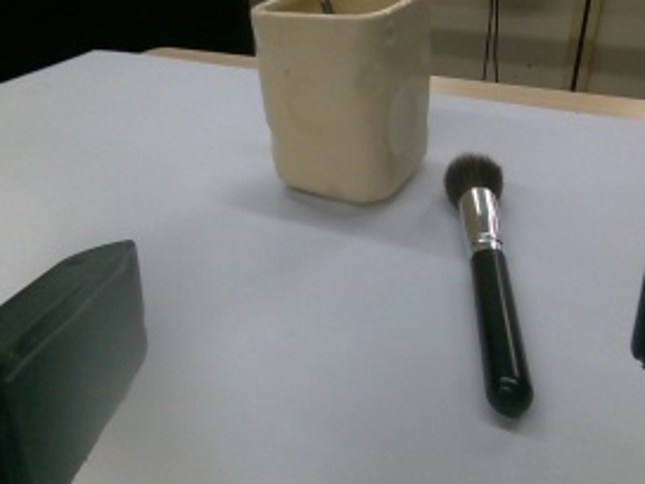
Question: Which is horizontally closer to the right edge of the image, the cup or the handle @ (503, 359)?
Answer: the handle

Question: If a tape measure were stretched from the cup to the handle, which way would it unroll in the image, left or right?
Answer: right

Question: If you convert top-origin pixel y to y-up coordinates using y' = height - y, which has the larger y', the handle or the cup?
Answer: the cup

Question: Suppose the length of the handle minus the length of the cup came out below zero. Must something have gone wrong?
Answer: no

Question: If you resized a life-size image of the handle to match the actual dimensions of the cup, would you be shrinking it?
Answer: no

